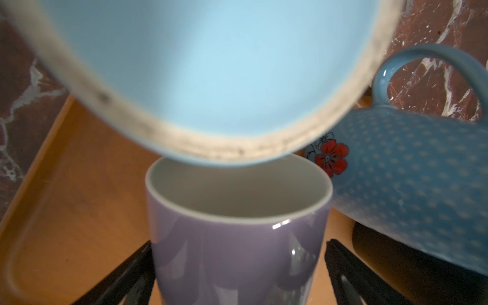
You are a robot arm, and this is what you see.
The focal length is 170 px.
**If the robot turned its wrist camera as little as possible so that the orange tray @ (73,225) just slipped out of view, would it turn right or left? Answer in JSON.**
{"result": "right"}

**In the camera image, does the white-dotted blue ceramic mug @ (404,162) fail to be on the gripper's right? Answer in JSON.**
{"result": "no"}

